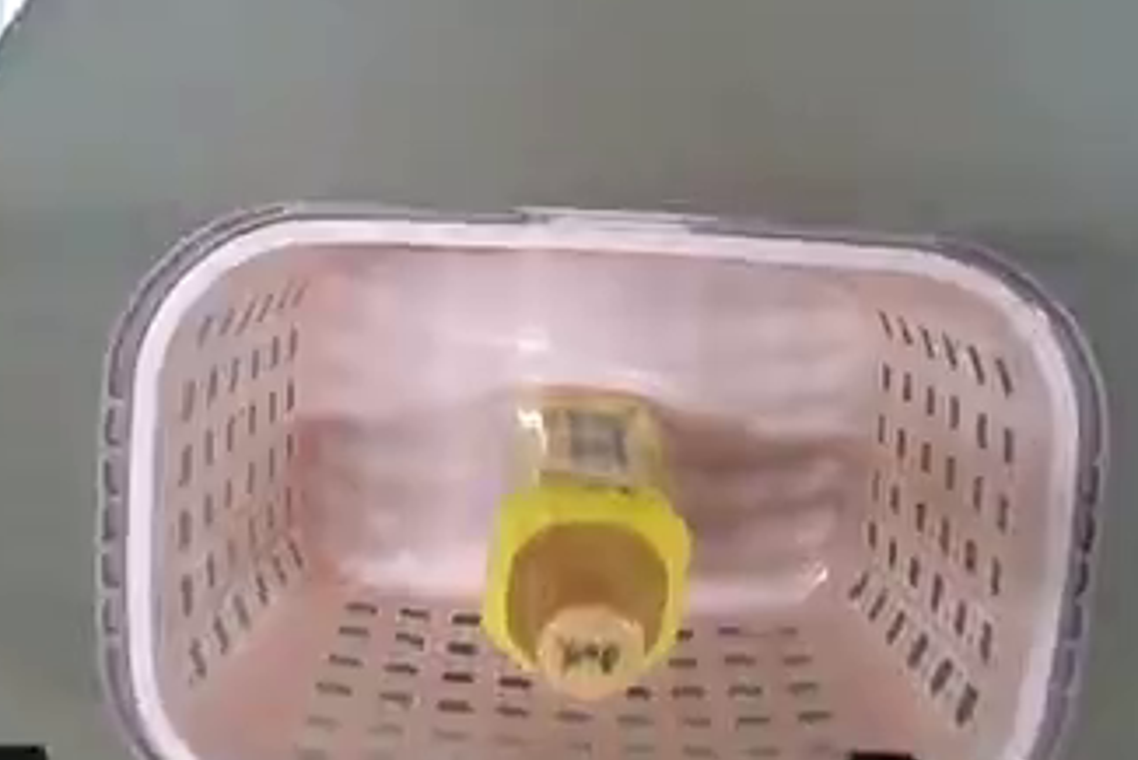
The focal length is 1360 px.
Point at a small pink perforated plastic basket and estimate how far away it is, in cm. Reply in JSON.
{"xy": [877, 408], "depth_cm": 55.4}
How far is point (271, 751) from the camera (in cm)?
45.4
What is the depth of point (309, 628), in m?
0.536
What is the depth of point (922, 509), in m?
0.508
